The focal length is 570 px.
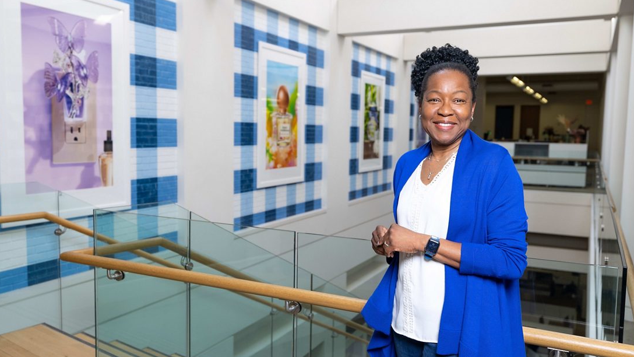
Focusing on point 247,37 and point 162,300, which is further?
point 247,37

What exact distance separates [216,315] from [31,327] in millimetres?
1895

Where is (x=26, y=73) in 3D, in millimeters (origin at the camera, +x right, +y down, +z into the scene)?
(-2156, -776, 4219)

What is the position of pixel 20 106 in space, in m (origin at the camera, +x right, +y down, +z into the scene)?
(-2.19, -0.53, 4.19)

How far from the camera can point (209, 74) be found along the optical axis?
6220 mm

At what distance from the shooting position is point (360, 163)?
10.6 metres

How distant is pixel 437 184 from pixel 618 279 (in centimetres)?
82

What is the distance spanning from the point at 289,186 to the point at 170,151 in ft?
8.89

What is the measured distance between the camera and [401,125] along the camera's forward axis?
12.5 meters

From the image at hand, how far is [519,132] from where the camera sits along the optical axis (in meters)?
27.8

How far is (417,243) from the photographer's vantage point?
1450 mm

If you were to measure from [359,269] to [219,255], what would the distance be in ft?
2.27

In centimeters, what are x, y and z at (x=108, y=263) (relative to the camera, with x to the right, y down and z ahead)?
(-101, 42, 276)

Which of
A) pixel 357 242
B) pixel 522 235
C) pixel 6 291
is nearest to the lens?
pixel 522 235

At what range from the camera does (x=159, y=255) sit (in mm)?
2843

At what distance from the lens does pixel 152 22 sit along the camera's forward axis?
544 centimetres

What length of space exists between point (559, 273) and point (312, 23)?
21.6 feet

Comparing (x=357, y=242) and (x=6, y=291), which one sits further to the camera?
(x=6, y=291)

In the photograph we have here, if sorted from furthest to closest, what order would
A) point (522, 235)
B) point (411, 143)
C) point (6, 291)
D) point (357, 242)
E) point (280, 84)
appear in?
point (411, 143)
point (280, 84)
point (6, 291)
point (357, 242)
point (522, 235)

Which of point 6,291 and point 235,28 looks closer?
point 6,291

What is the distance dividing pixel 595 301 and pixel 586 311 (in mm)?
1048

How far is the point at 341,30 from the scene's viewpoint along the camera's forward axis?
919 cm

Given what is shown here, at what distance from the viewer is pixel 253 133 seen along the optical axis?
23.6ft
